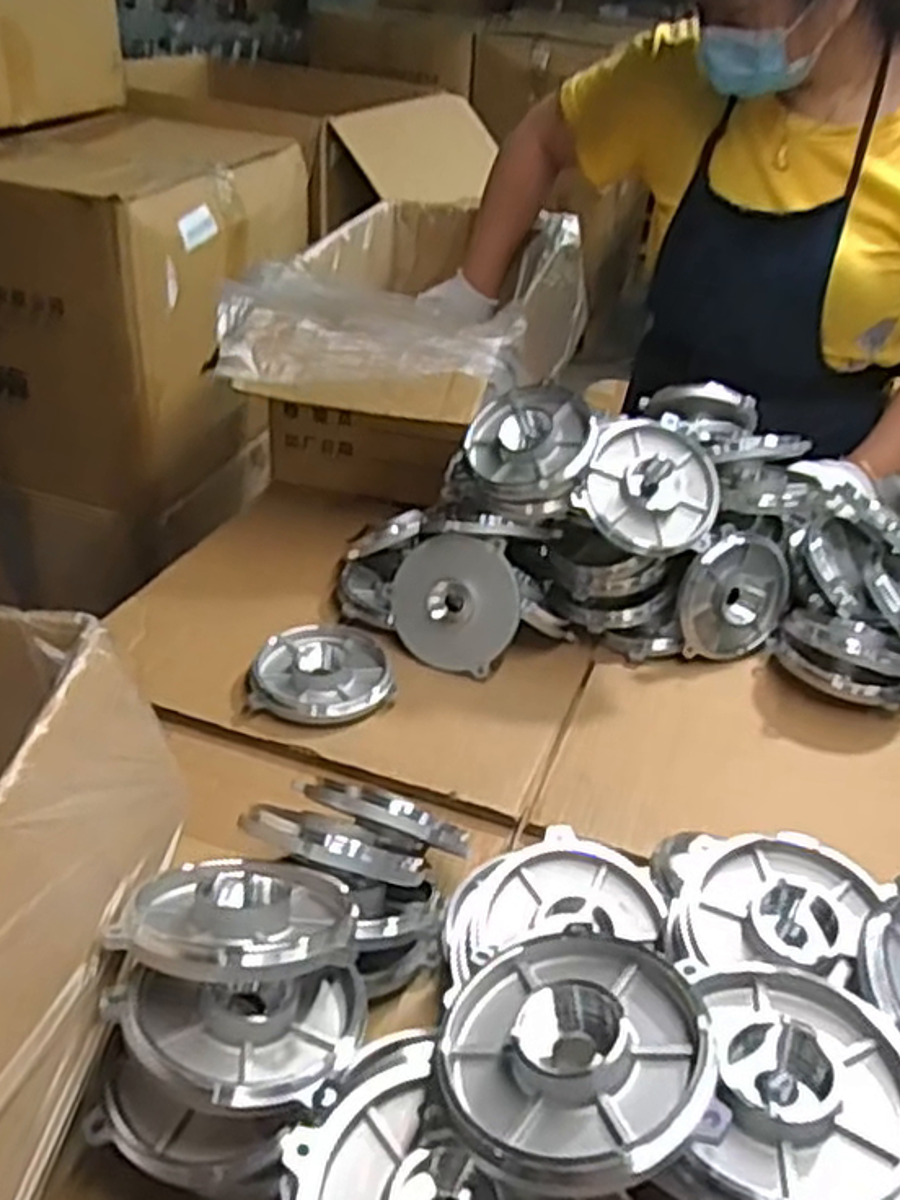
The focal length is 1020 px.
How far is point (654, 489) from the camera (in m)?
0.827
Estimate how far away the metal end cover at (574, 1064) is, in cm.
42.6
